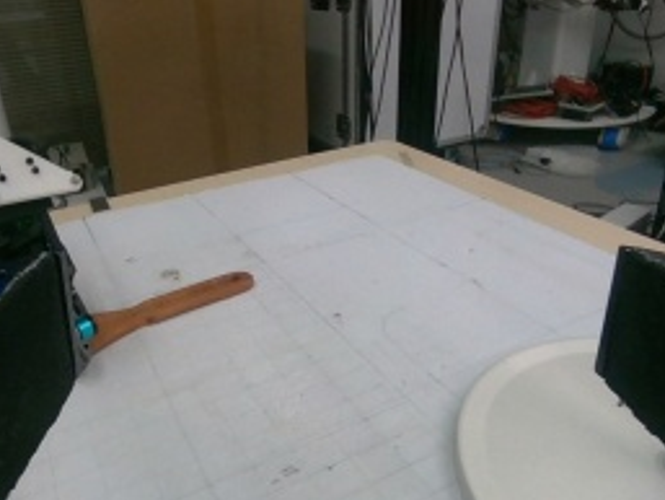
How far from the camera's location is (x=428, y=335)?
0.39m

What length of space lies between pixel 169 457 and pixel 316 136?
2455 mm

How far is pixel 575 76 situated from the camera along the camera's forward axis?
3192 millimetres

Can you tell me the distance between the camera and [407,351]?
0.38 m

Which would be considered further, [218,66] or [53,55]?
[53,55]

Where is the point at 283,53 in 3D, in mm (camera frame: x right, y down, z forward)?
(-190, -745, 2117)

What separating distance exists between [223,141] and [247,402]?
191.1 cm

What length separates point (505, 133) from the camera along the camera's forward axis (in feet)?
10.07

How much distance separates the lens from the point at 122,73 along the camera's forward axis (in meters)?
1.88

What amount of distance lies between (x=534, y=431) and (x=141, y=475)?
0.667ft

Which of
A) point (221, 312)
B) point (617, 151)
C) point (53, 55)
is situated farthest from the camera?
point (617, 151)

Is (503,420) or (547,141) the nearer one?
(503,420)

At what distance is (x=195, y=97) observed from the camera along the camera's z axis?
2.02 m

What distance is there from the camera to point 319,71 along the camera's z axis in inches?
98.86

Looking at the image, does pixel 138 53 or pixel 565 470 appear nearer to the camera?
pixel 565 470

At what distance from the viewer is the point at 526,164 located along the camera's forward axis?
2.77 meters

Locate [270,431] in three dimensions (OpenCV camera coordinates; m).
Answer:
(-0.035, 0.101, 0.311)

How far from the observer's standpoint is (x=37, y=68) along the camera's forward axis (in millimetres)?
2434

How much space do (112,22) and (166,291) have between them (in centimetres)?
167.4

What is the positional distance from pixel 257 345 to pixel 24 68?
2.60 m

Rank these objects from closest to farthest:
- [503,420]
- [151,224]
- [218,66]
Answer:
1. [503,420]
2. [151,224]
3. [218,66]

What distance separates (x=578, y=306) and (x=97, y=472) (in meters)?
0.34

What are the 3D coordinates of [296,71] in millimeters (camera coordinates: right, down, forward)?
(-144, -691, 2171)
